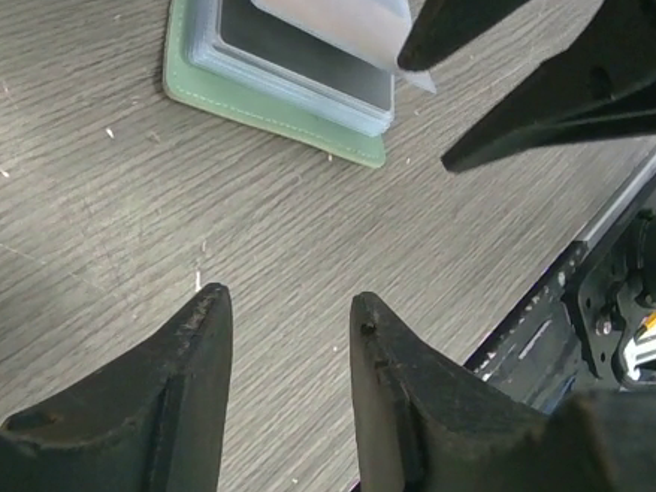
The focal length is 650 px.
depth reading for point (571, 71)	0.16m.
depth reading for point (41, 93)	0.18m.
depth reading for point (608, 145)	0.44m.
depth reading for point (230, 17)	0.20m.
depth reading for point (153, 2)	0.21m.
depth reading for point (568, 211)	0.40m.
